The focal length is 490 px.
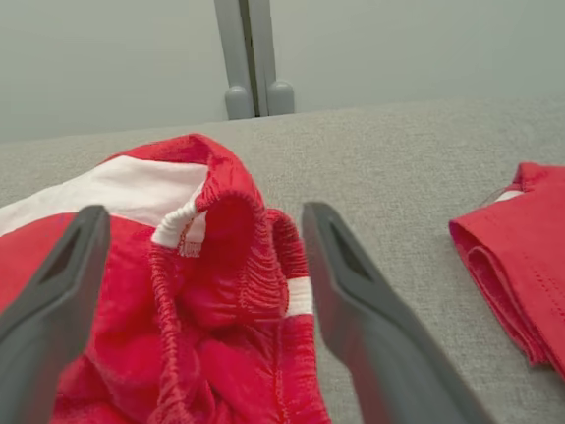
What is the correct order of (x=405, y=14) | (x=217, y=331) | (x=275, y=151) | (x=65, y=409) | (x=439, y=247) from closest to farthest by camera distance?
1. (x=65, y=409)
2. (x=217, y=331)
3. (x=439, y=247)
4. (x=275, y=151)
5. (x=405, y=14)

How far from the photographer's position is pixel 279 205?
0.313 metres

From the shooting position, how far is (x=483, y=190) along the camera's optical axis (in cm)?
31.5

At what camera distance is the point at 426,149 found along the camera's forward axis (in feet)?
1.176

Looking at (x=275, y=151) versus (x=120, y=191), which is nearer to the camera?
(x=120, y=191)

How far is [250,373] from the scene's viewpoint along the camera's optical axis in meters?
0.208

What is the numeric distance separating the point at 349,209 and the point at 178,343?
0.163 metres

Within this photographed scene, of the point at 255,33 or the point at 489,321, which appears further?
the point at 255,33

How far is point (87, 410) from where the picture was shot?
190 mm

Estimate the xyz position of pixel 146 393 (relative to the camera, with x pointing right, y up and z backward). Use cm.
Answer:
(-5.2, -6.9, -18.4)

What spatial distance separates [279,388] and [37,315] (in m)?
0.151

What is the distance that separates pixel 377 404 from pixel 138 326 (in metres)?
0.135

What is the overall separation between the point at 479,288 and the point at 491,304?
0.036 feet

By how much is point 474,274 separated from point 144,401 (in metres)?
0.168

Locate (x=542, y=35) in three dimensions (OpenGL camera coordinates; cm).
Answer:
(35.7, 24.5, -72.9)

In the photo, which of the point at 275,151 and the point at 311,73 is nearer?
the point at 275,151

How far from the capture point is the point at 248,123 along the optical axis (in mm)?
426

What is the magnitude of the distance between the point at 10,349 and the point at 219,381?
141 mm

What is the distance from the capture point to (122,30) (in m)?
0.716

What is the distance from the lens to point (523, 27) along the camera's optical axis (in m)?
0.721

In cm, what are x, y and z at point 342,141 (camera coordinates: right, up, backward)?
(4.4, 5.4, -38.0)

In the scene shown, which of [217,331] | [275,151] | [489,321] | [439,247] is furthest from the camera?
[275,151]

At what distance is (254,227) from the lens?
0.617 ft
